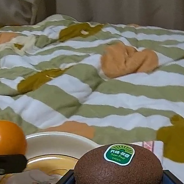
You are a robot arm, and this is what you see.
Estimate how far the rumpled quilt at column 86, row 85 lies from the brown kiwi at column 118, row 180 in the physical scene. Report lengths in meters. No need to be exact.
0.60 meters
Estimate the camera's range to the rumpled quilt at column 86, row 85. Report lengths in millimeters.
686 millimeters
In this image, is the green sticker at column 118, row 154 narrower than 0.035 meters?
yes
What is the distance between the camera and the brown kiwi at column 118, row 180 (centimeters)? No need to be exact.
11 centimeters
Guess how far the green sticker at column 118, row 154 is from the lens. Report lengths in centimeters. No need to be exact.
12 centimeters
